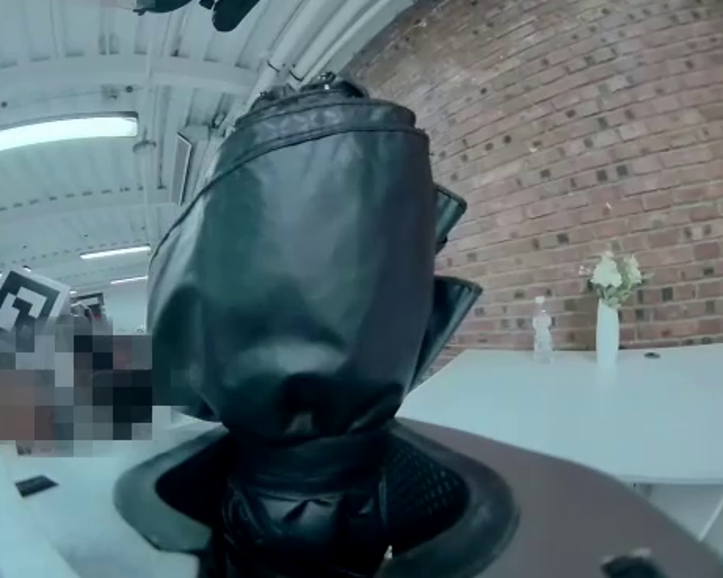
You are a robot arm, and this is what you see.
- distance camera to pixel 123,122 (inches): 33.2
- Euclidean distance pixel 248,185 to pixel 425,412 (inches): 27.6
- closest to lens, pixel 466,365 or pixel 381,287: pixel 381,287
